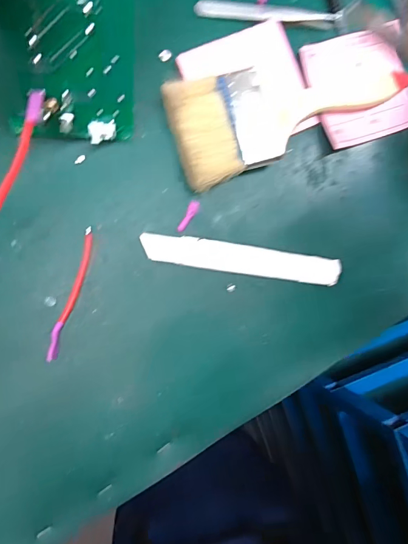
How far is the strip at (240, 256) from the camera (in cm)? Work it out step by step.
Edge pixels: (141, 243), (341, 272)
Actual size ≈ 16.0 cm
Size in the image = sqrt((341 - 141)^2 + (272 - 243)^2) = 202 px
Focal length ≈ 370 px
Distance from the camera = focal length * actual size / size in the image = 370 * 16.0 / 202 = 29.3 cm
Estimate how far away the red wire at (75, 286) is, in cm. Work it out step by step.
Edge pixels: (92, 233), (48, 362)
Actual size ≈ 9.9 cm
Size in the image = sqrt((92 - 48)^2 + (362 - 233)^2) = 136 px
Distance from the camera = focal length * actual size / size in the image = 370 * 9.9 / 136 = 26.9 cm
